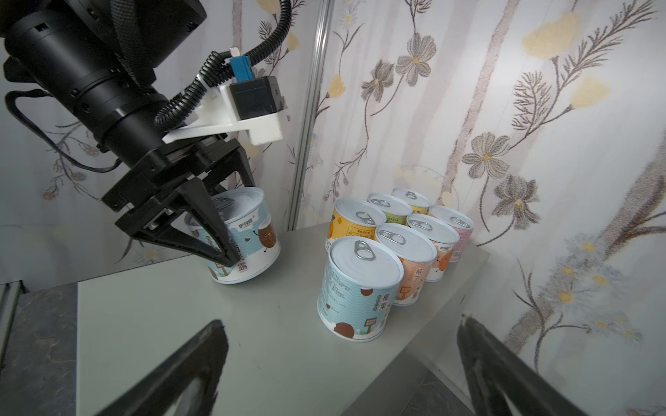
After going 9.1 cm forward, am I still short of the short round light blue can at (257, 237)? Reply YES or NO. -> YES
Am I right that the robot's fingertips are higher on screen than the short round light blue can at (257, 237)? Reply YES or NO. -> NO
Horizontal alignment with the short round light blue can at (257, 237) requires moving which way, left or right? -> left
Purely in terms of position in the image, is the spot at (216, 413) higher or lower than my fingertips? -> lower
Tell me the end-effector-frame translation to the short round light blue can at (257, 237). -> 7.9 cm left, then 4.7 cm down, then 12.8 cm forward
